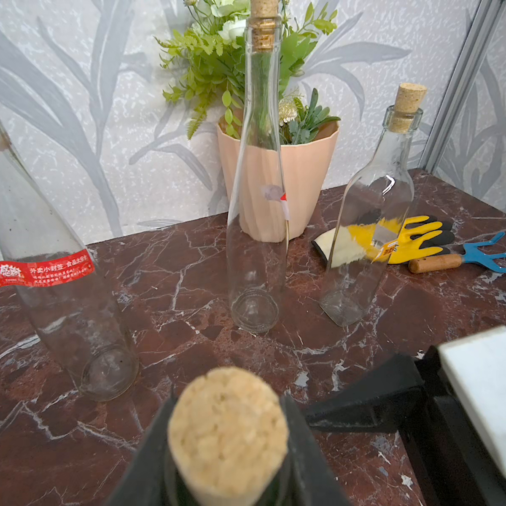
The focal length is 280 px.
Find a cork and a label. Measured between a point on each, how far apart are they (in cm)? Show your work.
Cork: at (227, 431), depth: about 6.4 cm
Label: at (58, 271), depth: about 22.6 cm
Offset across the image: about 13.8 cm
Depth offset = 22.6 - 6.4 = 16.2 cm
Distance = sqrt(offset across the image^2 + depth offset^2) = sqrt(13.8^2 + 16.2^2) = 21.3 cm
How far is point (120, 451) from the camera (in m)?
0.295
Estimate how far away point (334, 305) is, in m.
0.393
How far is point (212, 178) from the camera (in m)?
0.599
